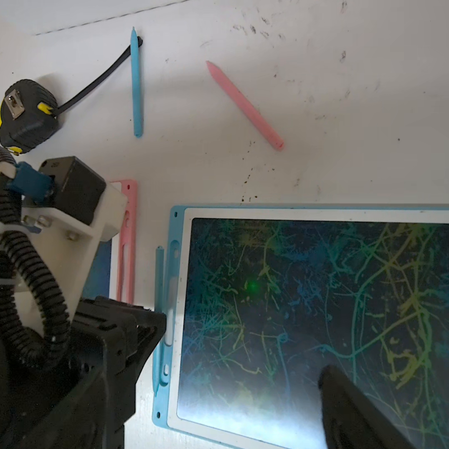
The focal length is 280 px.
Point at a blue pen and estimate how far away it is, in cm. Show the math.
Pixel: (135, 43)
Endpoints: (134, 28), (138, 137)
Apparent size = sqrt((138 - 134)^2 + (137 - 28)^2) = 109 px
Real size: about 11.8 cm
Depth = focal length * real size / apparent size = 280 * 11.8 / 109 = 30.3 cm
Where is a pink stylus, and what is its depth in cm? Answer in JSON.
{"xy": [218, 76], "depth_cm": 28.0}
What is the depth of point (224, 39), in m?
0.284
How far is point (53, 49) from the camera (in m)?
0.365
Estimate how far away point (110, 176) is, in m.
0.307
